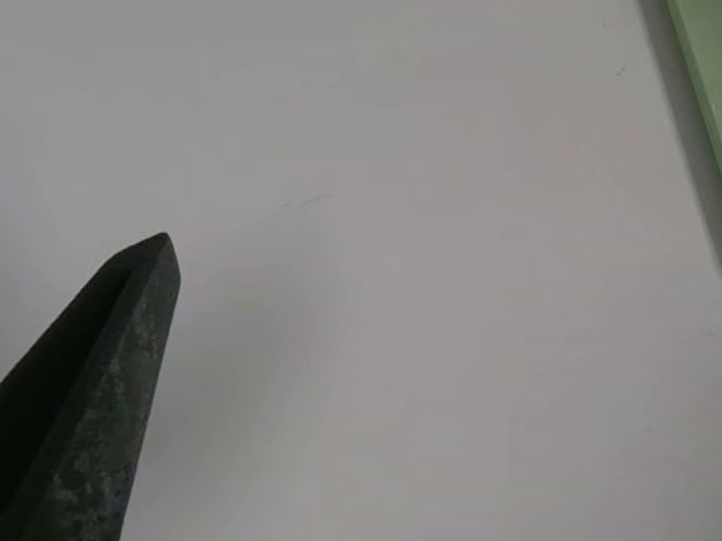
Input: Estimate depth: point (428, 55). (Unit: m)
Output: 0.311 m
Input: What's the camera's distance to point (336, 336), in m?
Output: 0.289 m
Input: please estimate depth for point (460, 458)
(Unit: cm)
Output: 27.8 cm
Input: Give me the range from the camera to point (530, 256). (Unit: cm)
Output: 29.2 cm
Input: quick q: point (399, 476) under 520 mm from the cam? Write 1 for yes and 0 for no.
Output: 1
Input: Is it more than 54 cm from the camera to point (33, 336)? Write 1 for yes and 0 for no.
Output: 0
